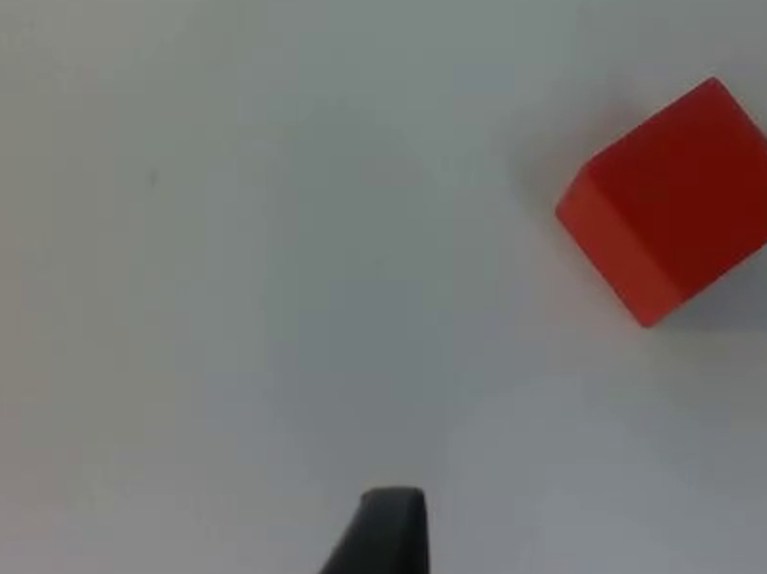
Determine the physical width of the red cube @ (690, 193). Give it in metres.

Maybe 0.063 metres.

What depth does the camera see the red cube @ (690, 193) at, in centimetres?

Maybe 33.0 centimetres.

